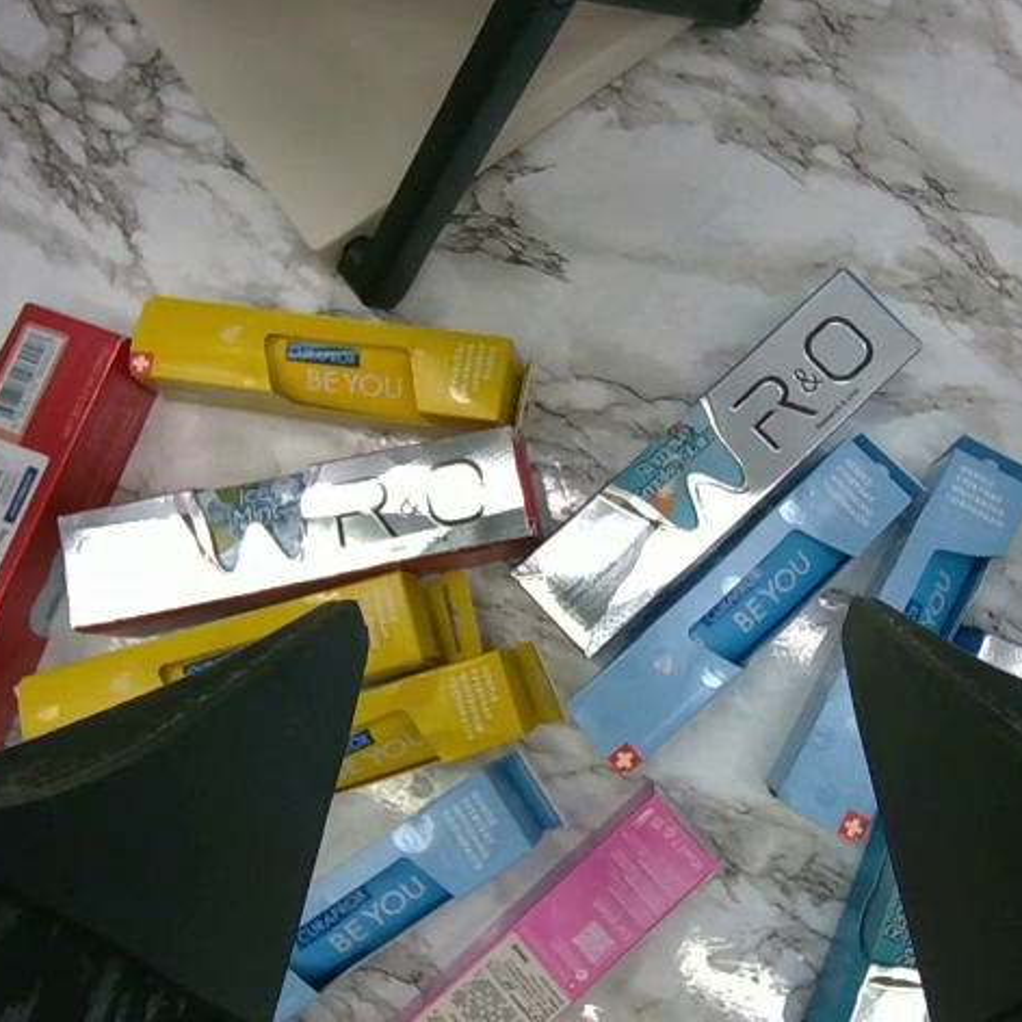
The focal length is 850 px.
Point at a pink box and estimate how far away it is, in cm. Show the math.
Location: (644, 860)
Opposite edges: (525, 899), (599, 977)
Size in the image = sqrt((599 - 525)^2 + (977 - 899)^2) = 108 px
True size: about 4.0 cm
Depth = focal length * true size / size in the image = 850 * 4.0 / 108 = 31.5 cm
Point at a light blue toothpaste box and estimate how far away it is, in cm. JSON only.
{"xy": [966, 518], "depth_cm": 34.1}
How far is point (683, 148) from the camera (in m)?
0.402
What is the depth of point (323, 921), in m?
0.324
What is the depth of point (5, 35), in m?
0.414
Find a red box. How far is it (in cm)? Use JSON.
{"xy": [48, 436], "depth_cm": 34.2}
